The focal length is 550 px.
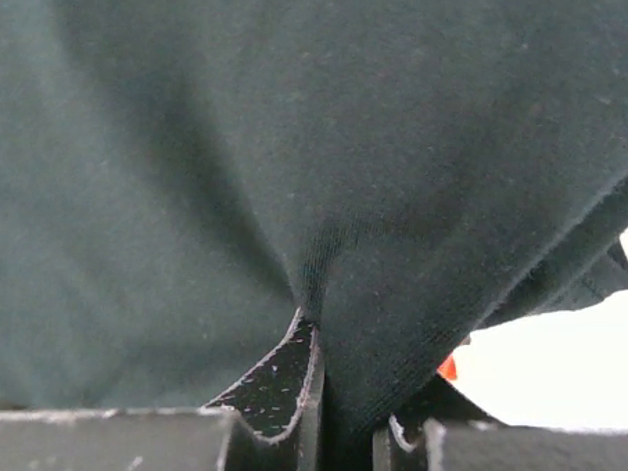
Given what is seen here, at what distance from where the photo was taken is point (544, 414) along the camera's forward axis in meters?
0.365

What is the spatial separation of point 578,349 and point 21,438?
366mm

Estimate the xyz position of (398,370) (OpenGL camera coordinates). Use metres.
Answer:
(0.015, -0.023, -0.093)

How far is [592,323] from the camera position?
0.333 metres

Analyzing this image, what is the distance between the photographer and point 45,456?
0.034m

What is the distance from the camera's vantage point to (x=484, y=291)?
0.301ft

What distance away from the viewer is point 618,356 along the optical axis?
0.339 m

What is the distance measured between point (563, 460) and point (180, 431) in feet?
0.076

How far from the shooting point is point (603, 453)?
0.031m

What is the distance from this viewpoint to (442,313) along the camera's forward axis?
3.66 inches

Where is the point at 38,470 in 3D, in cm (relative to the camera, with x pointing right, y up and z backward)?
(-1.6, -1.4, -3.3)

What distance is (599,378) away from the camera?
1.133 feet

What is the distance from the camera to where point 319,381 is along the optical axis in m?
0.089

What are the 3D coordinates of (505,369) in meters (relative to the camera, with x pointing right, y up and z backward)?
(0.129, -0.090, -0.355)
